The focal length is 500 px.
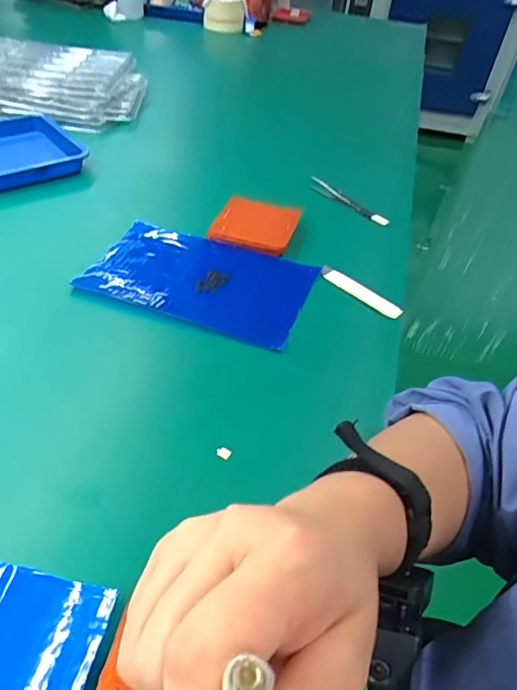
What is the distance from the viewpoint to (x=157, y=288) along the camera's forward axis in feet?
1.671

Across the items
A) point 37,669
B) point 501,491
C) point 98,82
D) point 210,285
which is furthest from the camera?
point 98,82

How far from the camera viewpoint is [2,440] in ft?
1.152

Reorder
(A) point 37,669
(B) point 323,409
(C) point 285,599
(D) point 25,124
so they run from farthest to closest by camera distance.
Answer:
(D) point 25,124 > (B) point 323,409 > (A) point 37,669 > (C) point 285,599

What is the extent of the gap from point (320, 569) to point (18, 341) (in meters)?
0.382

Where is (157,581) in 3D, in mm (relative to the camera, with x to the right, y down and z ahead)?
(-31, 72, 141)

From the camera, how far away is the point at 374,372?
1.552ft

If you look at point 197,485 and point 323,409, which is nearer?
point 197,485

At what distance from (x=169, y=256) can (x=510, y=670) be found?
1.532 ft

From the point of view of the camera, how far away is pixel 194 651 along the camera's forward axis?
0.105 m

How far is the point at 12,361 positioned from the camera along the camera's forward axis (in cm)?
41.0

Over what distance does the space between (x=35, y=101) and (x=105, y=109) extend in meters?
0.103

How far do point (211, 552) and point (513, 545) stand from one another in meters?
0.219

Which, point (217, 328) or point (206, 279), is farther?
point (206, 279)

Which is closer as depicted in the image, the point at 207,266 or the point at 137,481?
the point at 137,481

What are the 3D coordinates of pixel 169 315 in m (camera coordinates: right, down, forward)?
(-0.086, -0.026, 0.476)

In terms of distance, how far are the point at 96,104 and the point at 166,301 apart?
460mm

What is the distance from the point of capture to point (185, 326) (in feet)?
1.535

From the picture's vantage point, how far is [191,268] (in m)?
0.538

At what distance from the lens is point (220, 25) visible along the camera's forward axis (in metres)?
1.284

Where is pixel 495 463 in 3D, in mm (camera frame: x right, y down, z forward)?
(136, 70, 289)

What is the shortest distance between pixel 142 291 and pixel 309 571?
0.409 m

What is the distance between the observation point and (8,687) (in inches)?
9.15
